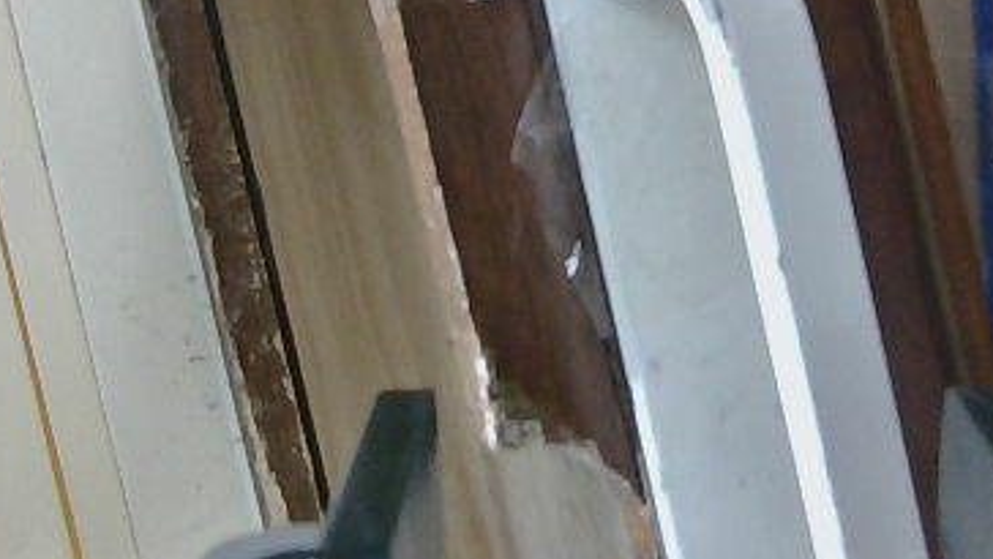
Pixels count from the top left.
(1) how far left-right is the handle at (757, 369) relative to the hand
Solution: 0.3 inches to the right
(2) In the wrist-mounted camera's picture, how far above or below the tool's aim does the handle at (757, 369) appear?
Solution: 0.4 inches up
